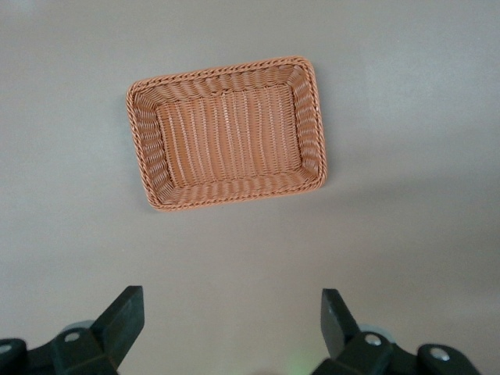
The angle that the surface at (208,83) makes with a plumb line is 23°.
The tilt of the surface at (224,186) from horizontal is 63°.
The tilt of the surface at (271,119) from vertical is 89°.
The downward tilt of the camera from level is 81°.
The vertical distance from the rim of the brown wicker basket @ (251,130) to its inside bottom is 5.8 cm.
